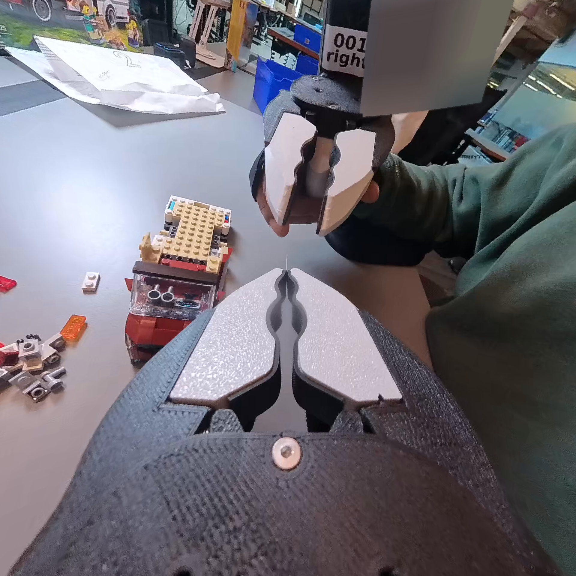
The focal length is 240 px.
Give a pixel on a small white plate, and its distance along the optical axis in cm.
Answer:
(91,281), 18.7 cm

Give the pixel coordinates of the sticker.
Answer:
(286,262)

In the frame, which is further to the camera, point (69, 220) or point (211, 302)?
point (69, 220)

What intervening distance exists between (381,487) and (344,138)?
18.5 centimetres

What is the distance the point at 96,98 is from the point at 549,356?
23.81 inches

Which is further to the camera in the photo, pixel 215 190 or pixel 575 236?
pixel 215 190

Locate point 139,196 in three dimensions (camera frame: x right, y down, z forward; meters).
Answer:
(-0.166, -0.102, 0.270)

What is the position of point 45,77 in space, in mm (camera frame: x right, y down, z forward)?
(-351, -305, 350)

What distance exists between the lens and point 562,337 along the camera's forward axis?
178 mm

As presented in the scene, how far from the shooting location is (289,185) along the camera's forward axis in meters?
0.140

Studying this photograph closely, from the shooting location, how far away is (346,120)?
0.582 ft

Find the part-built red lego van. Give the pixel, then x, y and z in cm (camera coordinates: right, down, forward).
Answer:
(179,280), at (-6.8, -0.5, 15.1)

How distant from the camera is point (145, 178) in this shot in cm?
29.4

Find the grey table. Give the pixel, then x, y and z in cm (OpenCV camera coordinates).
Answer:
[78, 193], at (-21.1, -9.5, 24.3)

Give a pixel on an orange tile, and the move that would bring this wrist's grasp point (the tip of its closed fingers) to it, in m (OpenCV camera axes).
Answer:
(74, 325), offset (-0.145, 0.035, 0.021)

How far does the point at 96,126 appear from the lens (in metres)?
0.326

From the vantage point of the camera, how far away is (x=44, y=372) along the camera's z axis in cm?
14.4

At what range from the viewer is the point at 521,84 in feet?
15.315

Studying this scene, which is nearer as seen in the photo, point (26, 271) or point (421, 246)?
point (26, 271)

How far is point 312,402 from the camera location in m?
0.072

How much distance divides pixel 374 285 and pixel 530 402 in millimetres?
178

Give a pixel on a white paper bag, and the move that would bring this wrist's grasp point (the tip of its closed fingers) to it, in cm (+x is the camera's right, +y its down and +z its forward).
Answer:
(124, 81), offset (-25.0, -30.8, 22.6)

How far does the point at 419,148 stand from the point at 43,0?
1154mm
